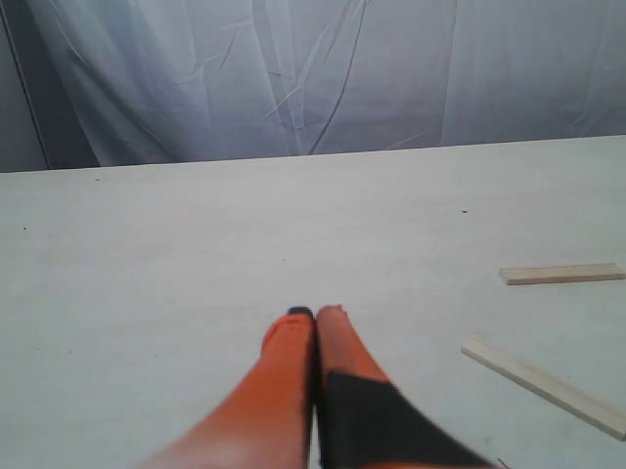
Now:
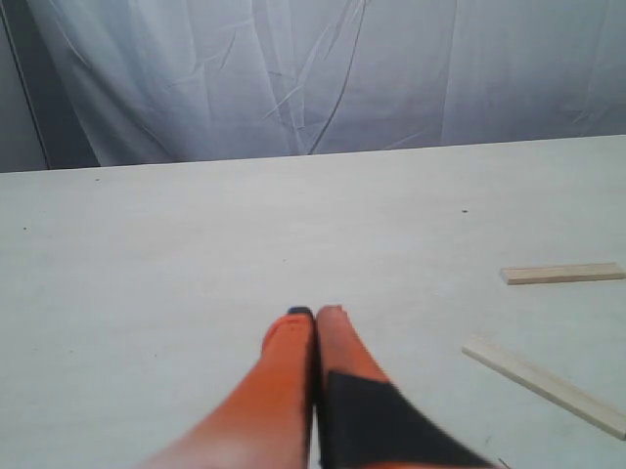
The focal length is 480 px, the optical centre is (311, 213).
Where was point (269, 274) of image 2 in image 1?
[268, 273]
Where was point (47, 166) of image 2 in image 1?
[47, 166]
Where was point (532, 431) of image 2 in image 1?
[531, 431]
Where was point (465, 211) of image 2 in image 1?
[464, 211]
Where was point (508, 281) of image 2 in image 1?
[507, 282]
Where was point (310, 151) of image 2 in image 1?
[310, 152]
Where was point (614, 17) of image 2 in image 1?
[614, 18]
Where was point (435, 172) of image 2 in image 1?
[435, 172]
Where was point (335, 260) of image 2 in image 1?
[335, 260]
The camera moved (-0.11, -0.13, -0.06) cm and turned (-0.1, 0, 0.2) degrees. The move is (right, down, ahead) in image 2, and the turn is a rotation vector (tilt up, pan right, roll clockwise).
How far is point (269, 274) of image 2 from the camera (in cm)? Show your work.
In image 1: (268, 273)
Lens distortion: small
With the camera's turn undone = (268, 273) rotated by (0.1, 0, -0.2) degrees = (268, 272)
Shift in y = 272 - 274 = -2 px, too small to triangulate
Depth ~ 44.8 cm
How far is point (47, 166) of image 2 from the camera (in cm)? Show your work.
In image 1: (47, 166)
Lens distortion: small
With the camera's turn undone = (47, 166) rotated by (0.1, 0, -0.2) degrees = (47, 166)
Shift in x = 47 - 47 = 0 px, too small to triangulate
Depth ~ 86.6 cm
